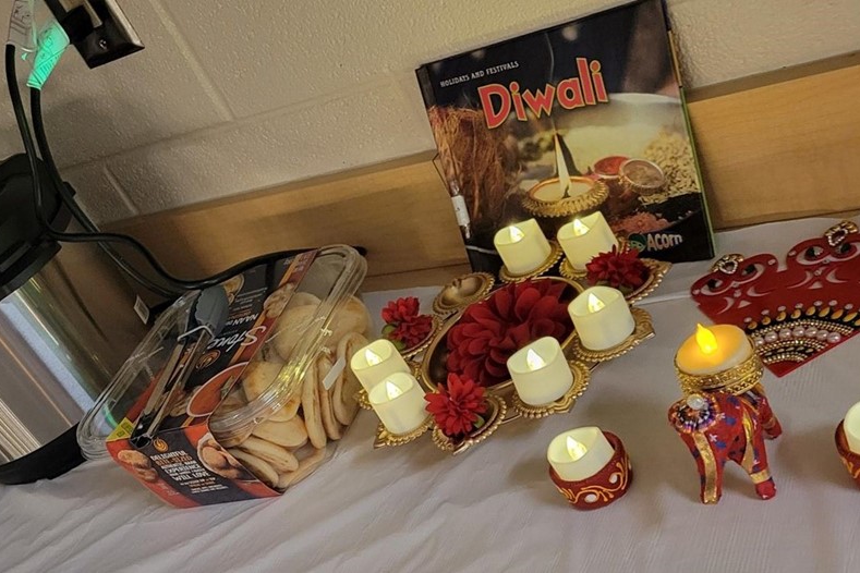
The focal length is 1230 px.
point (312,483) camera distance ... 104.7 centimeters
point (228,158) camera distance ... 128.0 centimeters
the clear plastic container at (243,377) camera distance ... 104.5 centimeters
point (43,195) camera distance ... 121.1 centimeters
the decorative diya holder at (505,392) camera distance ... 98.8 centimeters
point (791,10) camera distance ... 96.0 centimeters
